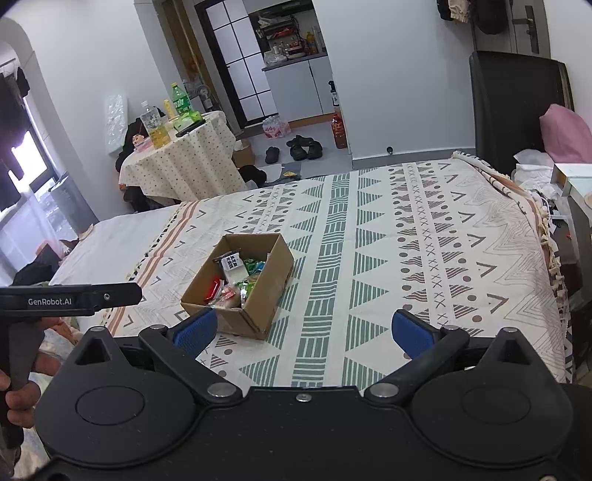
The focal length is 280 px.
<question>What depth does the camera see the bedspread at column 407, row 259 at?</question>
<answer>Roughly 53.5 cm.</answer>
<question>Estimate depth: the point at column 405, row 161.</question>
<answer>Roughly 166.9 cm.</answer>
<question>For this image, determine the depth of the point at column 241, row 315.</question>
<answer>Roughly 42.6 cm.</answer>
<question>how far between the point at column 248, row 160 and the bedspread at column 407, row 259</question>
<answer>Roughly 205.0 cm.</answer>
<question>Could you work out the distance between the point at column 405, row 161 and the point at column 400, row 305?</question>
<answer>Roughly 146.2 cm.</answer>
<question>Could you tell me how far apart the point at column 416, row 141 and the point at column 195, row 207 really are?</question>
<answer>Roughly 141.7 cm.</answer>
<question>The point at column 315, row 362 is how far from the camera?</question>
<answer>Roughly 42.5 cm.</answer>
